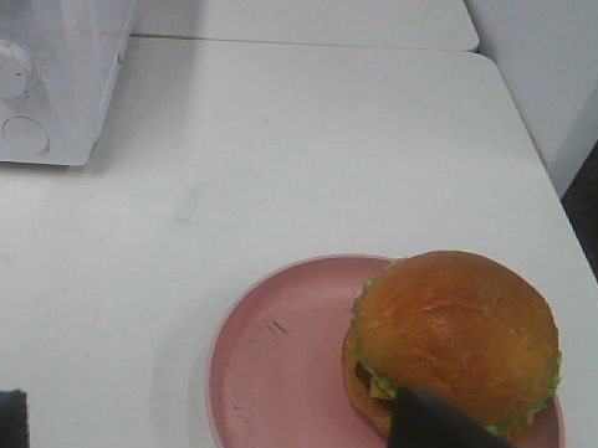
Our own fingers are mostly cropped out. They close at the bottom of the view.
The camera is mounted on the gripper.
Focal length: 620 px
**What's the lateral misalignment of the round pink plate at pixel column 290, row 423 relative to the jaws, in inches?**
Probably 2.2in to the right.

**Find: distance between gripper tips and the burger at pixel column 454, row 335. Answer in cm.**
The gap is 22.8cm.

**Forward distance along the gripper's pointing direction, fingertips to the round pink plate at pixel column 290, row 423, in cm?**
22.6cm along the approach axis.

